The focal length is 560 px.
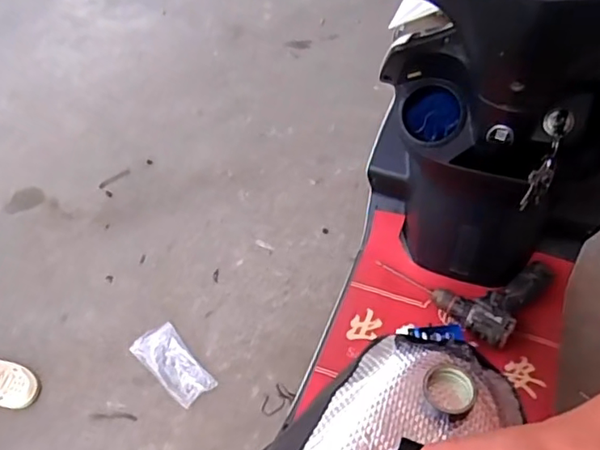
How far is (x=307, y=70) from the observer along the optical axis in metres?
2.000

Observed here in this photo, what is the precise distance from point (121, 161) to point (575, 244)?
4.127 feet

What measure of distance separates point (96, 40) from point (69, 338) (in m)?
1.099

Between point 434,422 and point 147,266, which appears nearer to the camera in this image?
point 434,422

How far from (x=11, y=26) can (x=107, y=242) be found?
946 mm

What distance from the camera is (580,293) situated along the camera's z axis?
1.332 metres

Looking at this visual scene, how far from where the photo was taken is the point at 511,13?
1.917 feet

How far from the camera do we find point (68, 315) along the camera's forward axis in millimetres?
1434

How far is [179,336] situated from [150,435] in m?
0.239

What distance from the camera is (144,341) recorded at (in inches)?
53.89

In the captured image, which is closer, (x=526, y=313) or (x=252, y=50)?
(x=526, y=313)

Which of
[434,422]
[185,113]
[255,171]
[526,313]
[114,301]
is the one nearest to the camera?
[434,422]

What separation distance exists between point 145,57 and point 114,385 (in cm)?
117.8

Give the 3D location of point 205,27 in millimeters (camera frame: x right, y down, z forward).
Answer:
(-352, -736, 2094)

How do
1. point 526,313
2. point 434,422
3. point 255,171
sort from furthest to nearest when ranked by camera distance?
point 255,171 → point 526,313 → point 434,422

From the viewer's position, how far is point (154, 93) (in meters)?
1.904

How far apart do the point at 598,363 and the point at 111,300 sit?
3.873 feet

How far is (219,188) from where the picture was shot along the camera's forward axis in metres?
1.672

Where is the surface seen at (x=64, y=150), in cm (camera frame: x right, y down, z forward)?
(-71.7, -22.5, 170.4)

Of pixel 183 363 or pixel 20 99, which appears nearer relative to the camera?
pixel 183 363

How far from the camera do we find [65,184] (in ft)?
5.362

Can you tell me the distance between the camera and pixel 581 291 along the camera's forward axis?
1.335m

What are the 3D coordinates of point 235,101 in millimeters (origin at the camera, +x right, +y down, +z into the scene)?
(-214, -410, 1861)
